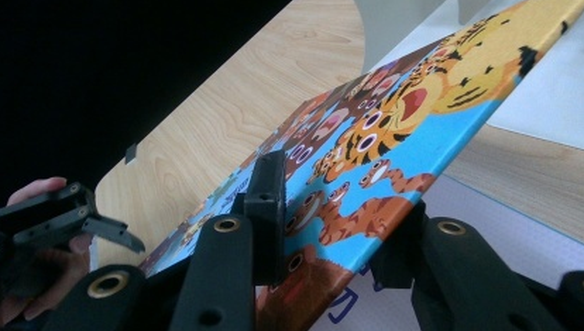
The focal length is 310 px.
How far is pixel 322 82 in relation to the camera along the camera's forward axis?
0.346m

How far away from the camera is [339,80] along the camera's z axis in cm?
33.1

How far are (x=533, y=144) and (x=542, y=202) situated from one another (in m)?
0.041

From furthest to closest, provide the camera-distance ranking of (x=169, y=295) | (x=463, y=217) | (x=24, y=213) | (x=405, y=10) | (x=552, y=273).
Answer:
(x=405, y=10)
(x=24, y=213)
(x=463, y=217)
(x=552, y=273)
(x=169, y=295)

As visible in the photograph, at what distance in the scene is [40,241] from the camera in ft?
0.675

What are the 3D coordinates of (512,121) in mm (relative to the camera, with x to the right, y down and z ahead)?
(147, -29, 204)

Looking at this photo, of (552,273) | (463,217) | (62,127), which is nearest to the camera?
(552,273)

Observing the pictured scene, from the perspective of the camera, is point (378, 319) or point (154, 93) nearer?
point (378, 319)

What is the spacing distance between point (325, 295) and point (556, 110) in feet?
0.705

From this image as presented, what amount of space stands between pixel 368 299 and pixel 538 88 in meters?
0.183

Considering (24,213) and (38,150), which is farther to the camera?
(38,150)

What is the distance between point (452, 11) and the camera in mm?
302

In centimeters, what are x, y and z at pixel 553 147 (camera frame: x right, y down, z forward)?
(15.6, -1.1, 18.2)

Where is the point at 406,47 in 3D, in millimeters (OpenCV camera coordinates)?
(115, -119, 307)

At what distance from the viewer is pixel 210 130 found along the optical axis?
41.5 centimetres

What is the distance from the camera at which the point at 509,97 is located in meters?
0.216

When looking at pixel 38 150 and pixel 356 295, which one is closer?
pixel 356 295

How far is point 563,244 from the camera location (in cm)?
15.4

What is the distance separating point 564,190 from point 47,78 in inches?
29.56

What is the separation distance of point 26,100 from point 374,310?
2.350 feet

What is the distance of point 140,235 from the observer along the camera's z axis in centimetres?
35.2

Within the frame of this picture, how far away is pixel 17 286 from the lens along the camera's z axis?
21.6cm

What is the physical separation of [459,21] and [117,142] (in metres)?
0.679
